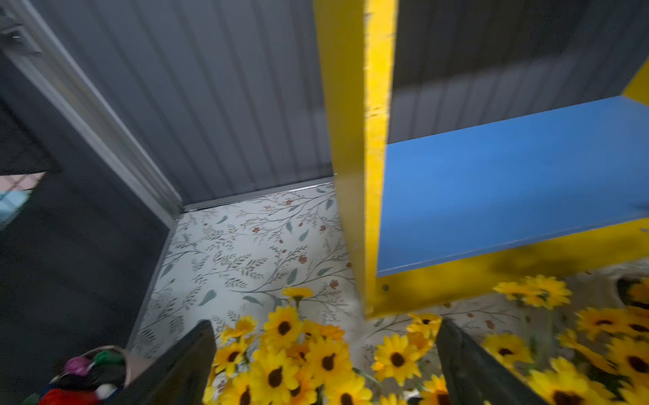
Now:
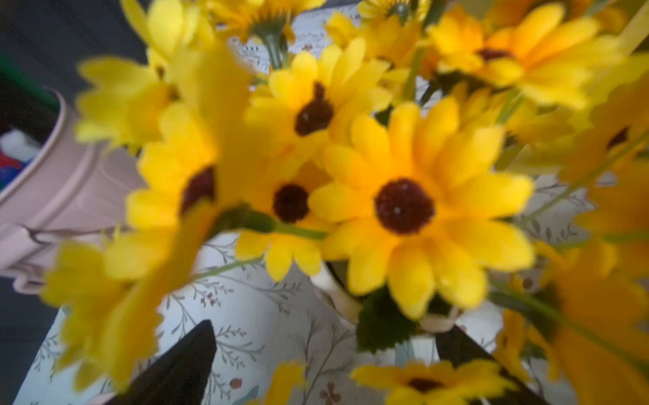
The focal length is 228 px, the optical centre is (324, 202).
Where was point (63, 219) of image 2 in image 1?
out of view
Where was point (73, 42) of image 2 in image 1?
[95, 266]
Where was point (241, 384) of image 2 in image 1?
out of view
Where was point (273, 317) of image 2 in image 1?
out of view
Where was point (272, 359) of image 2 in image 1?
out of view
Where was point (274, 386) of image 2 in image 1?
out of view
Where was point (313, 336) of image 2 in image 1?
out of view
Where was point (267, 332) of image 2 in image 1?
out of view
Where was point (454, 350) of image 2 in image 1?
on the gripper
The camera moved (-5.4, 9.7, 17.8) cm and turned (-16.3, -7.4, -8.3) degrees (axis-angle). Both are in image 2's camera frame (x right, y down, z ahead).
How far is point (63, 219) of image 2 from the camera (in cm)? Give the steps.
Match in image 1: out of view, so can't triangulate
Depth ≈ 11.0 cm
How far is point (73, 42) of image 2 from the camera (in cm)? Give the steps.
Match in image 1: (95, 266)
Lens distortion: small, but non-square pixels can throw off triangulation
Depth ≈ 25.0 cm
